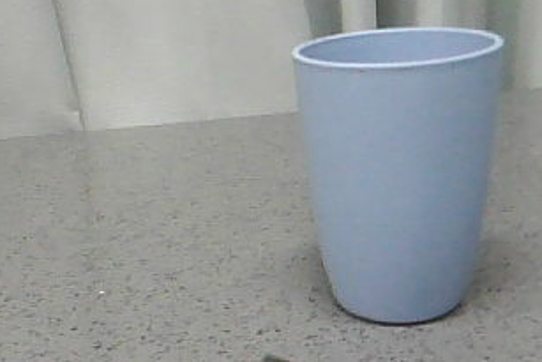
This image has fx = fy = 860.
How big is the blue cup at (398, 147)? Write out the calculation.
Physical size ~ 12.3 cm
Edge pixels: (398, 29), (398, 322)
Size in the image = 322 - 29 = 293 px
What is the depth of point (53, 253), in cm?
44.1
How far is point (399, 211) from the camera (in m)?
0.317
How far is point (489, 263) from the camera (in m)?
0.391
